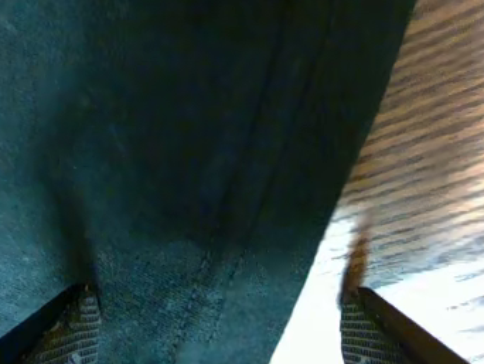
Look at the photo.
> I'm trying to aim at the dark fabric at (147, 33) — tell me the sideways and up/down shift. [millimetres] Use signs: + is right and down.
-12, -56
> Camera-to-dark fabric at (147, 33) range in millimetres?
77
